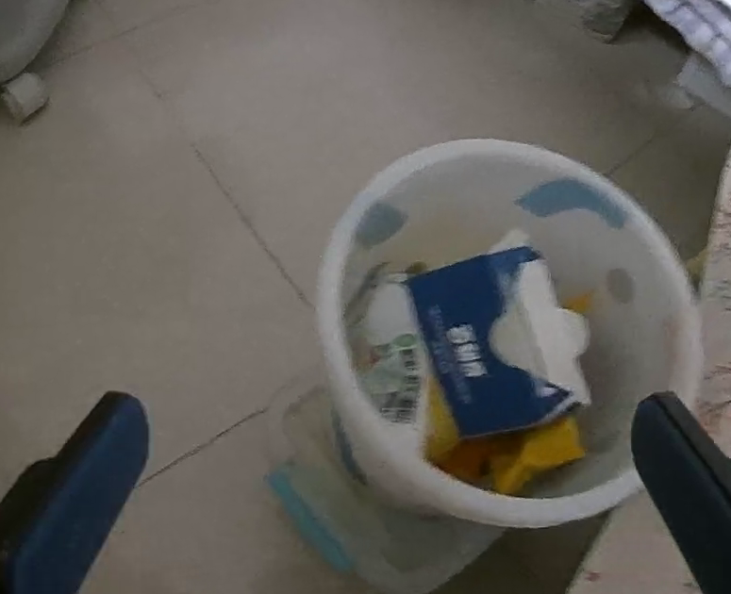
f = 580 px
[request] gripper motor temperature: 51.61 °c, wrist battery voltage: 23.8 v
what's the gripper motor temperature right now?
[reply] the gripper motor is at 51.61 °c.
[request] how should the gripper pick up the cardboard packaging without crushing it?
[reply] grip it gently by its edges
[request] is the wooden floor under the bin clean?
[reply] it's a tiled floor, not wooden
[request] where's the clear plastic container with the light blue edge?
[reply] it's on the floor, next to and partly under the bin.
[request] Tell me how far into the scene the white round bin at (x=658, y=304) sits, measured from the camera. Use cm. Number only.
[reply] 27.0
